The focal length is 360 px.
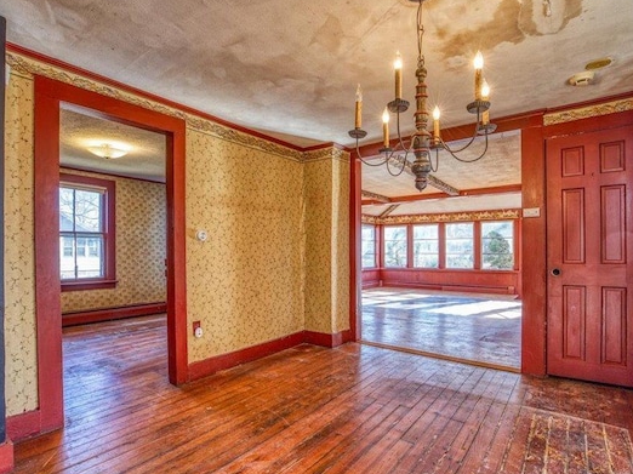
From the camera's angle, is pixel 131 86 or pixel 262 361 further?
pixel 262 361

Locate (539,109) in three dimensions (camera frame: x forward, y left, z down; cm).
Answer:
(347, -211, -120)

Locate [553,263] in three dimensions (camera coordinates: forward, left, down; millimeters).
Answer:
(3390, -2250, 259)

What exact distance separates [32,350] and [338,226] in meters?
3.22

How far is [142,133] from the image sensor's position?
14.3 feet

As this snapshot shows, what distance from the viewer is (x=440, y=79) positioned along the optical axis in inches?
111

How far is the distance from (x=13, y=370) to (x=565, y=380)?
14.4ft

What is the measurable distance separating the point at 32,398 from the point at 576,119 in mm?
4877

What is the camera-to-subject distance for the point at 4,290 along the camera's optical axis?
2.11m

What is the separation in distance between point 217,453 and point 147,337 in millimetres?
3413

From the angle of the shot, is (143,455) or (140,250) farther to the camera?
(140,250)

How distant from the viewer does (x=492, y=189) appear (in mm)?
7907

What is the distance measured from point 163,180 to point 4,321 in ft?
17.3

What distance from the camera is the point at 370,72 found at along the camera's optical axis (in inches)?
106

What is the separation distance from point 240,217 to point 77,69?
183cm

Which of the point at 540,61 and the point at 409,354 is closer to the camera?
the point at 540,61

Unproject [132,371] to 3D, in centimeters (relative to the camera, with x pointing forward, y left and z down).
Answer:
(361, 185, 136)

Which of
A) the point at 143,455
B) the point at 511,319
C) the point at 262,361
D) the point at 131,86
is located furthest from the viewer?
the point at 511,319

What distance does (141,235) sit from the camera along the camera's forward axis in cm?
692

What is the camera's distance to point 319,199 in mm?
4630

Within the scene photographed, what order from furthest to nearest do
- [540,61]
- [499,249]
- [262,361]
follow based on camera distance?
[499,249] → [262,361] → [540,61]

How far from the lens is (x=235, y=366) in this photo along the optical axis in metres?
3.73

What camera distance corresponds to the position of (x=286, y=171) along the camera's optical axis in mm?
4557
